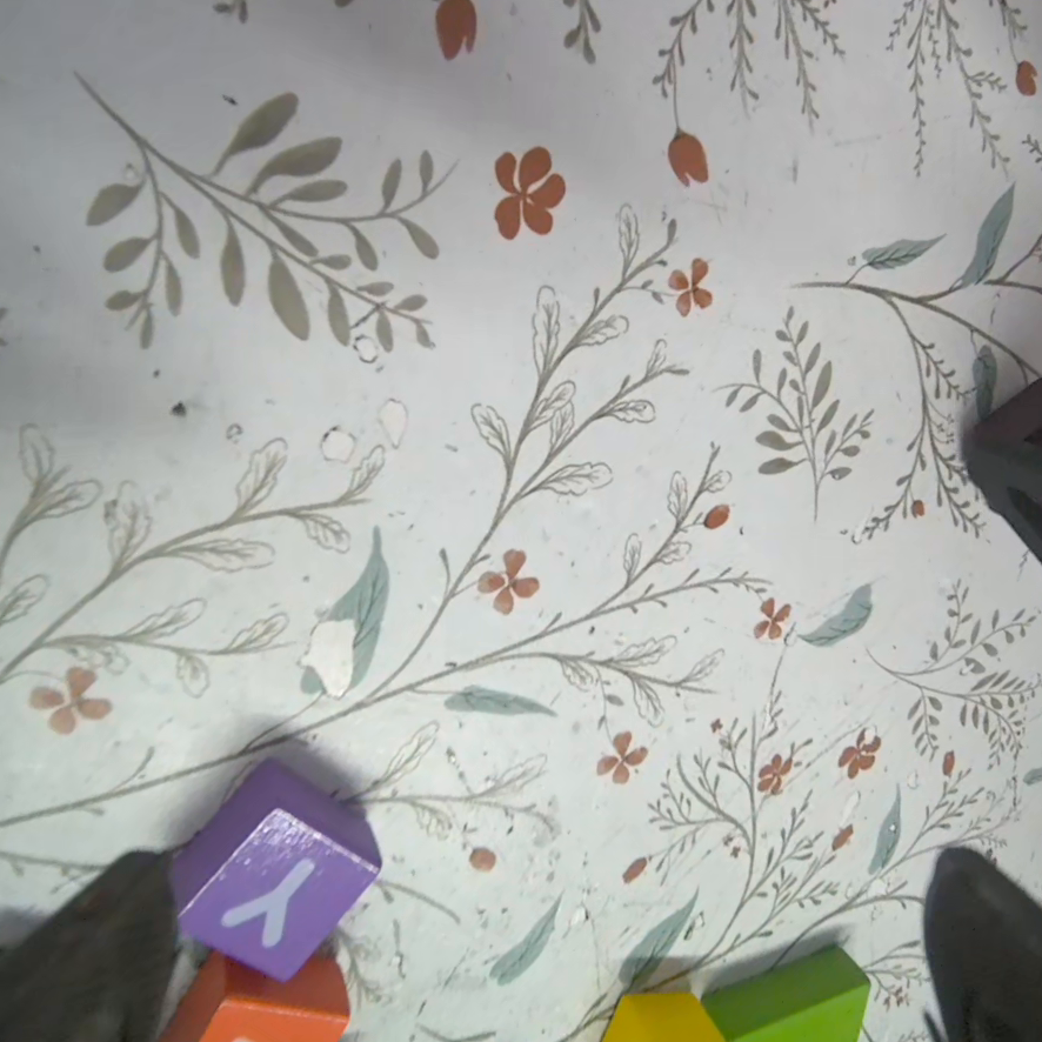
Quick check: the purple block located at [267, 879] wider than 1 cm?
Yes
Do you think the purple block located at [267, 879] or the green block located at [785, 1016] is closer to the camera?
The purple block
